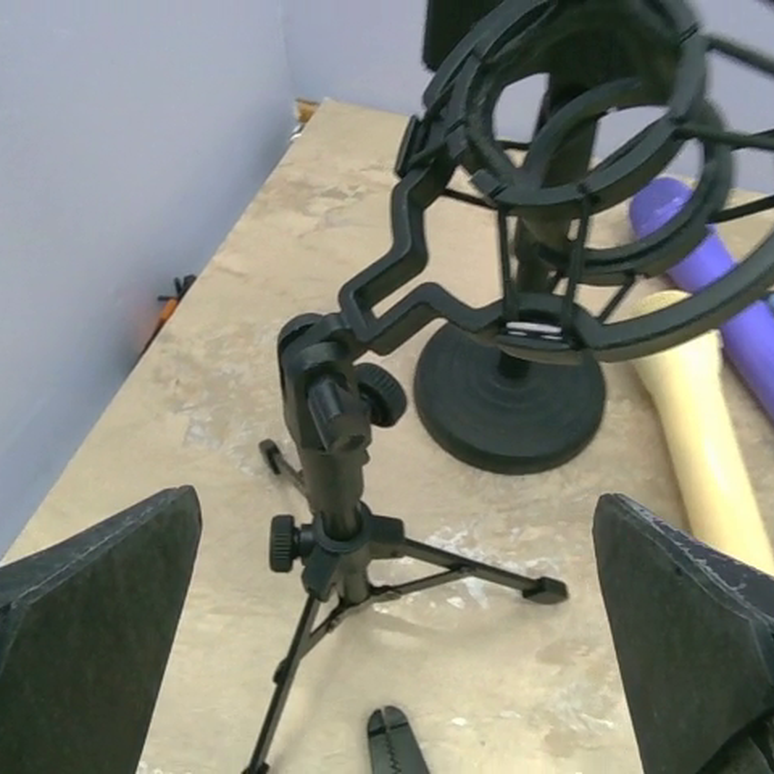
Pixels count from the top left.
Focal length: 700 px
Input: Is the round-base holder near 513,423 close enough for the gripper's fingertips, given they can travel 13 centimeters at most?
Output: no
Input: Looking from the gripper camera, is the purple microphone or the tripod holder near 342,395 the one farther from the fingertips?
Output: purple microphone
